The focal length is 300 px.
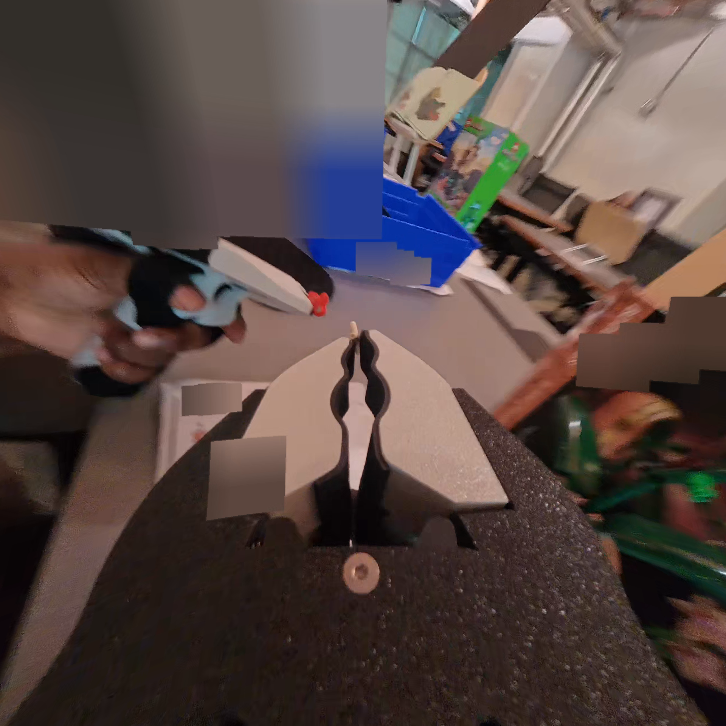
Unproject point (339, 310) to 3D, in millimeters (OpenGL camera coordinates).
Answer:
(-32, 71, -411)

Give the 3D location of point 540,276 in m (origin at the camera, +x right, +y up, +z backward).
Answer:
(1.523, 0.743, -2.618)

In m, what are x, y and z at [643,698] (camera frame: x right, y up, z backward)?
(0.035, -0.042, -0.038)

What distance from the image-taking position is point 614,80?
4228 mm

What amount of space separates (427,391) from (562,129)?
6.705 meters

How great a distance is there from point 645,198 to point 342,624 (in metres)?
3.423

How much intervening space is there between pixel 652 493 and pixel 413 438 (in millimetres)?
268

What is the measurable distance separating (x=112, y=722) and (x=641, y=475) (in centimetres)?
23.4

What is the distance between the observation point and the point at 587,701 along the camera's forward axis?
3.8 centimetres

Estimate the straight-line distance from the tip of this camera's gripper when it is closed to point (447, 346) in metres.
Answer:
0.337

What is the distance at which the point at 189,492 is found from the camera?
65mm

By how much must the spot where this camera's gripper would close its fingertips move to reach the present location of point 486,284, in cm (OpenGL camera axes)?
(29.5, 17.5, -57.7)

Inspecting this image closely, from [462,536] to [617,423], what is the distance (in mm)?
275

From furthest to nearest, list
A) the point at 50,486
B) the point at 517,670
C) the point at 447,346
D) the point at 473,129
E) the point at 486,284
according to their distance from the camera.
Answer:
the point at 473,129 → the point at 486,284 → the point at 447,346 → the point at 50,486 → the point at 517,670

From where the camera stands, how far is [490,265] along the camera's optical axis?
2.447m

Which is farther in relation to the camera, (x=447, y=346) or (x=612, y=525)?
(x=447, y=346)

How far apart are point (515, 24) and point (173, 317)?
1.184m

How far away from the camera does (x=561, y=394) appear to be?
297 mm

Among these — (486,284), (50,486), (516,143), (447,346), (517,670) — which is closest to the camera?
(517,670)

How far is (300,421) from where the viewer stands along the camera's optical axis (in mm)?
83

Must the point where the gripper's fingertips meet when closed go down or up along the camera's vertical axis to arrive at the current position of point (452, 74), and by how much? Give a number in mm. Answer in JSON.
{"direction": "up", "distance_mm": 823}

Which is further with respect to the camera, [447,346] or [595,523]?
[447,346]

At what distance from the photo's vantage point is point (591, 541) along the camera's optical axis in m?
0.058

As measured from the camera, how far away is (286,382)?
0.318 ft

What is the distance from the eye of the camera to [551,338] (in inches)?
25.57

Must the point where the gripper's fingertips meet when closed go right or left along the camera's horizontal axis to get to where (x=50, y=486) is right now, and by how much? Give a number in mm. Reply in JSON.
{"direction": "left", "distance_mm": 279}
